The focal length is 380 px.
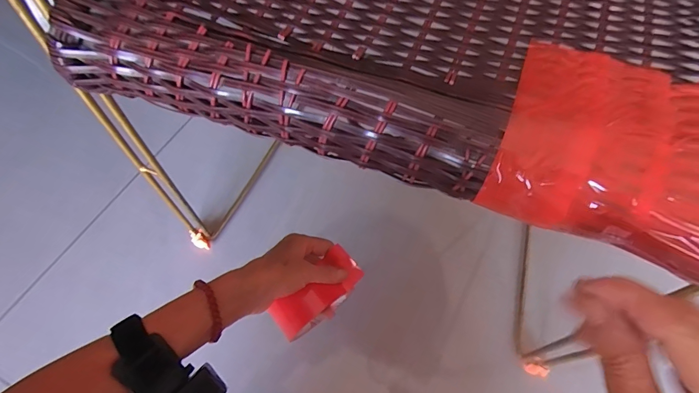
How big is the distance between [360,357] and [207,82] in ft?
3.167

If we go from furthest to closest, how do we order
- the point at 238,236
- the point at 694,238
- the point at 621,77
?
1. the point at 238,236
2. the point at 621,77
3. the point at 694,238

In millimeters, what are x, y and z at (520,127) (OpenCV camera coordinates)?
(89, -36, 199)

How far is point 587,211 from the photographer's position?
0.650 feet

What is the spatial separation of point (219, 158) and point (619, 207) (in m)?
0.654

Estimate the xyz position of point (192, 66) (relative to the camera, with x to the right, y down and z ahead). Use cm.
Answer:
(-9.3, -7.7, 22.6)

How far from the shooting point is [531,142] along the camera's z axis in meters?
0.197

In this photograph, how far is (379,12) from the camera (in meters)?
0.243

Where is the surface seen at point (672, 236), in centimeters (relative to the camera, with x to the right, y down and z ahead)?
(15.8, 2.0, 18.8)

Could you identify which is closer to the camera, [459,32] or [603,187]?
[603,187]

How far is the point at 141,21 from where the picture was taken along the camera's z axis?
0.776ft

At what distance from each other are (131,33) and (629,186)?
0.290 metres

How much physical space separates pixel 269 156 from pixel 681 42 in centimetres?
57.4

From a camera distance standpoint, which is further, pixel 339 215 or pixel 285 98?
pixel 339 215

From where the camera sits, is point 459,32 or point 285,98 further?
point 459,32

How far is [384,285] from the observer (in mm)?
915

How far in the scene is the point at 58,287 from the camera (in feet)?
1.931

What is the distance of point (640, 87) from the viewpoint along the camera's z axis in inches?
8.34

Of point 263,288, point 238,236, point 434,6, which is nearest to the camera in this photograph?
point 434,6

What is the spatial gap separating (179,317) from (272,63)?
0.209m

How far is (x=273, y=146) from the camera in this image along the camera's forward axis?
2.281ft

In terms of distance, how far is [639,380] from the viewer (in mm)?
155

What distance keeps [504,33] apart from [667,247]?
147 millimetres
